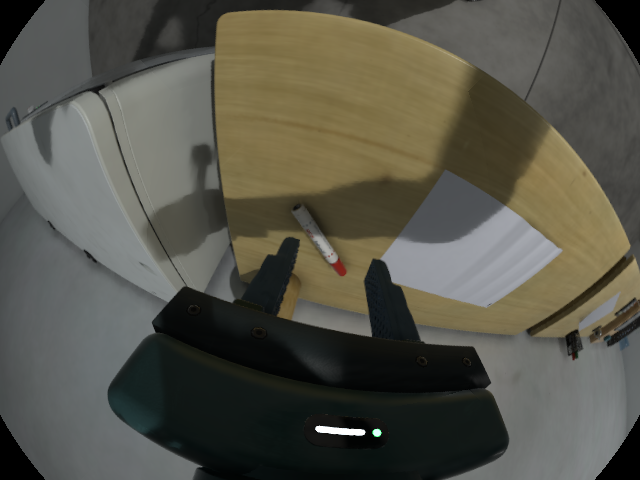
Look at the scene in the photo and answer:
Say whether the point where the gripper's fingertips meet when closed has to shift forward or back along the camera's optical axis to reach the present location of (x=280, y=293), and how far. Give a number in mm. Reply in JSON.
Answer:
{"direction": "back", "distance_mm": 55}

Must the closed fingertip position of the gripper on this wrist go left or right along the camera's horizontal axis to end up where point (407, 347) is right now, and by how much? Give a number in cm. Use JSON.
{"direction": "right", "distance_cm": 1.9}

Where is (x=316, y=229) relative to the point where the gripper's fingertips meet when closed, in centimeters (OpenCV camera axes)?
(-1.4, -2.8, 12.5)

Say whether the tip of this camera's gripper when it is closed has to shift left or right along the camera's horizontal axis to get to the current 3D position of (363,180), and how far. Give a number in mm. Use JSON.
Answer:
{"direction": "right", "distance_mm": 37}

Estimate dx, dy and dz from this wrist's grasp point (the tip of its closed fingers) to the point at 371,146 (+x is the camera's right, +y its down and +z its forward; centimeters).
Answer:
(4.0, -10.4, 4.1)

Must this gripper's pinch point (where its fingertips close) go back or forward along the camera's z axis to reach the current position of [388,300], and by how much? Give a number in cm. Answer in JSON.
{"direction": "back", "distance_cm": 4.5}

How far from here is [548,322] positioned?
0.41m

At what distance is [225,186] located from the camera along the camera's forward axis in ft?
0.87

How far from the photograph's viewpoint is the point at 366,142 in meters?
0.19

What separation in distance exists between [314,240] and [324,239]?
0.01 metres

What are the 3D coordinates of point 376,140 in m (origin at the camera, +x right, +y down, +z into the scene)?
(0.053, -0.093, 0.187)

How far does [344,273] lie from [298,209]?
13.3 centimetres

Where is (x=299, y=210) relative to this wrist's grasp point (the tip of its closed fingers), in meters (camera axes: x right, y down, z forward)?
(-0.033, -0.049, 0.102)

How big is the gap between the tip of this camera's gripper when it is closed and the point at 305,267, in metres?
0.22

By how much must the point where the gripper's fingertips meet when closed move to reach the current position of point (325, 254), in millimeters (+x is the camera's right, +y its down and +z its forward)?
(-2, 5, 151)

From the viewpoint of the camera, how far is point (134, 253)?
0.23m

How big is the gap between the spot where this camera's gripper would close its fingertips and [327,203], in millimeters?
120

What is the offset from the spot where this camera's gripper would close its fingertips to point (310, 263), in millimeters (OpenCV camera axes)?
(-25, 24, 203)

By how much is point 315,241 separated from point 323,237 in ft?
0.04

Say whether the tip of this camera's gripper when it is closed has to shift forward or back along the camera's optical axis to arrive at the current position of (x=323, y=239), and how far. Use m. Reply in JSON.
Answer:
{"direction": "forward", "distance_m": 0.136}
